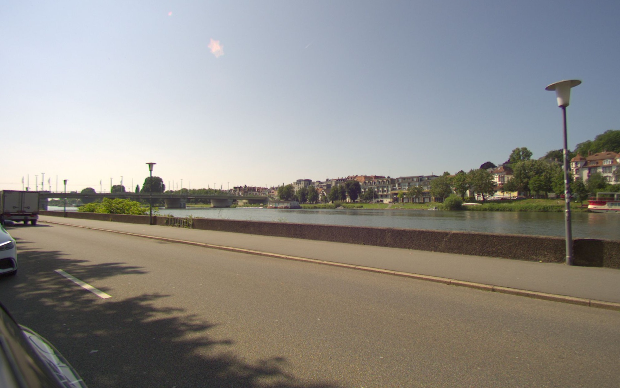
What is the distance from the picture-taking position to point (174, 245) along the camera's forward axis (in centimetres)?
1221

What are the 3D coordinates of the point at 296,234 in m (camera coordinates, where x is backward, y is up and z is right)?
(-12.44, -1.58, -0.34)

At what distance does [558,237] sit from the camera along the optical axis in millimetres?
7274

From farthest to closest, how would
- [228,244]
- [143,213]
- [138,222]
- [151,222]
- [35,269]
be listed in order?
[143,213] → [138,222] → [151,222] → [228,244] → [35,269]

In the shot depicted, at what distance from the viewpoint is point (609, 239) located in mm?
6881

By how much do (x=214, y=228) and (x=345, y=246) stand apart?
8.22 m

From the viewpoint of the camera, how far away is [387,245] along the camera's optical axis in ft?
32.7

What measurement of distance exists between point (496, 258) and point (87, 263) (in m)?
10.1

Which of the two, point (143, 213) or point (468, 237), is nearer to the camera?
point (468, 237)

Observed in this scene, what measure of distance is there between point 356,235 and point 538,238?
194 inches

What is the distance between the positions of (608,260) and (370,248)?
5412 mm

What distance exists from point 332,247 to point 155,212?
62.8 ft

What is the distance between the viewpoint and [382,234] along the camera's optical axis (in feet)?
33.0

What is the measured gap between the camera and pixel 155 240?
13.8 metres

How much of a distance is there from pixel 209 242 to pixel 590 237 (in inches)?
439

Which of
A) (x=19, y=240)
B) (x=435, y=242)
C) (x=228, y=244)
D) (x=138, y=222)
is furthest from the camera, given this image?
(x=138, y=222)

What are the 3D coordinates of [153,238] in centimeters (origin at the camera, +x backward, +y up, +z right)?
(-1419, -193, -667)

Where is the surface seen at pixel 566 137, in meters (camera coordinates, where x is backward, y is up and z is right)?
(-7.07, 1.19, 5.74)

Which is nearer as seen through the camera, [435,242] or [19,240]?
[435,242]

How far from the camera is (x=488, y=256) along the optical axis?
322 inches

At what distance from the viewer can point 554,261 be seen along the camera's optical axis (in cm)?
731

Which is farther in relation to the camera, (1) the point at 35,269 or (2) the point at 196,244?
(2) the point at 196,244

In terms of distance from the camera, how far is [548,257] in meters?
7.37
